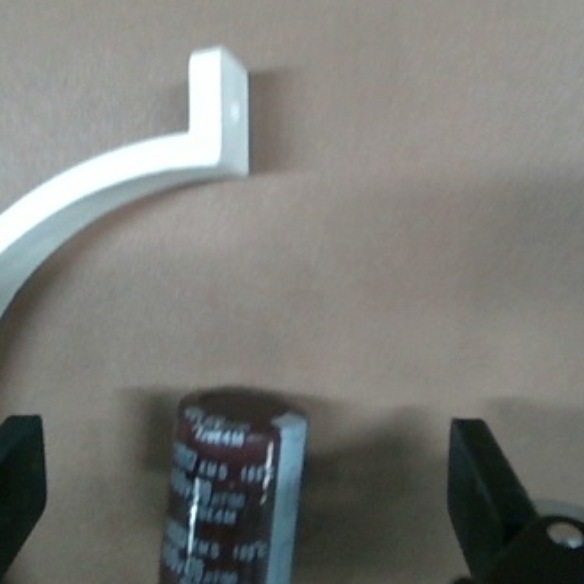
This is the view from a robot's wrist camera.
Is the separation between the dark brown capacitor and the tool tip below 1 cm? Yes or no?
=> No
